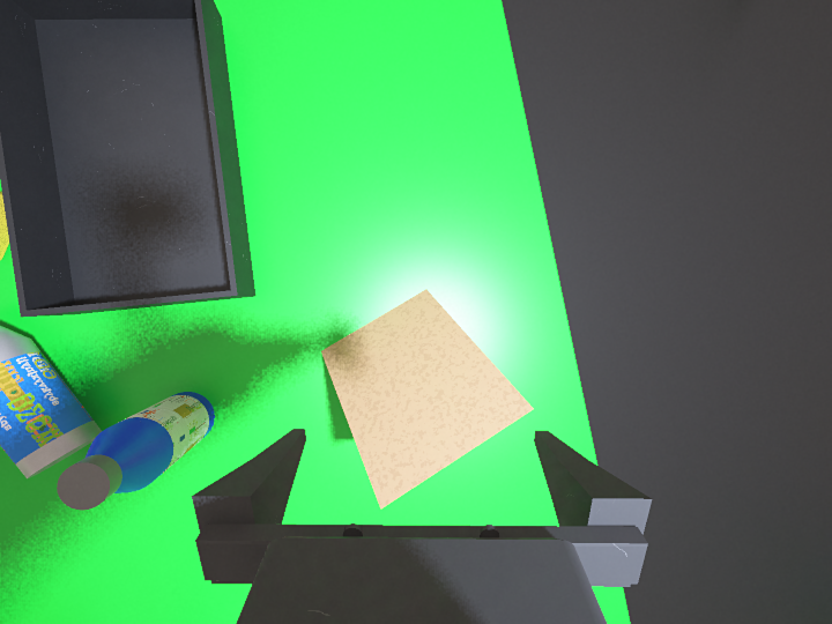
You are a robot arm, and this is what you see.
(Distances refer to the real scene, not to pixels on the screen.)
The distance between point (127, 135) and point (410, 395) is 36.4 cm.
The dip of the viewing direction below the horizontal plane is 82 degrees.
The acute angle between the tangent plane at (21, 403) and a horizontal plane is 31 degrees.
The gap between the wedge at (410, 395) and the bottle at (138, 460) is 12.0 cm.
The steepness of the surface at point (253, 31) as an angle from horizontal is 0 degrees.
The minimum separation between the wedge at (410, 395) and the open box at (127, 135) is 8.6 cm.
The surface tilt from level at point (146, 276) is 0 degrees.
